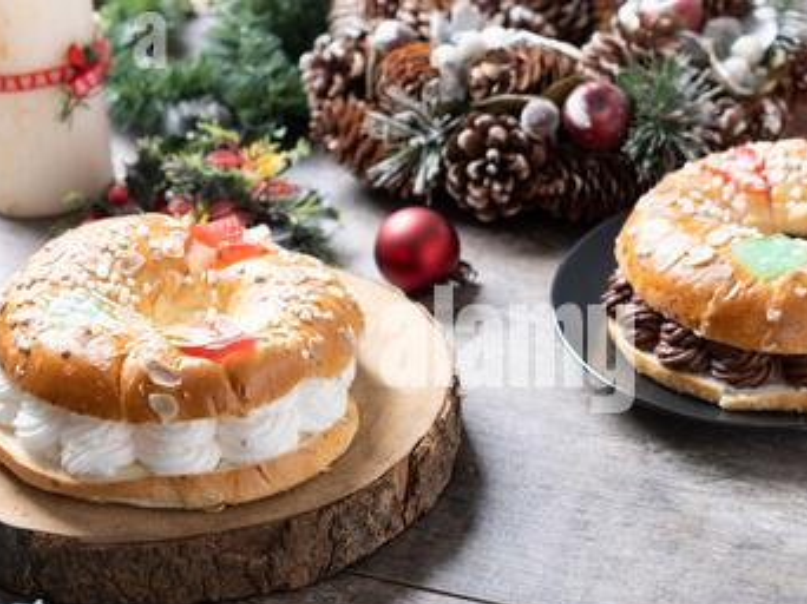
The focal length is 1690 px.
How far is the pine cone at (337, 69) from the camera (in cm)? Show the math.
Edges: (322, 33), (321, 107)
Actual span ~ 9.9 cm
Span in pixels = sqrt((322 - 321)**2 + (107 - 33)**2) = 74 px
Distance = focal length * actual span / span in pixels = 1690 * 9.9 / 74 = 226.1 cm
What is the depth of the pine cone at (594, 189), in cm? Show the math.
Edges: (534, 190), (642, 190)
Actual span ~ 13.8 cm
Span in pixels = 642 - 534 = 108 px
Distance = focal length * actual span / span in pixels = 1690 * 13.8 / 108 = 215.9 cm
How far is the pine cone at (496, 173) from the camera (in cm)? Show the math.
Edges: (491, 113), (491, 222)
Actual span ~ 13.8 cm
Span in pixels = 222 - 113 = 109 px
Distance = focal length * actual span / span in pixels = 1690 * 13.8 / 109 = 214.0 cm
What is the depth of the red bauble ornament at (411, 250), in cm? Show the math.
Edges: (413, 206), (413, 295)
Actual span ~ 10.8 cm
Span in pixels = 295 - 206 = 89 px
Distance = focal length * actual span / span in pixels = 1690 * 10.8 / 89 = 205.1 cm
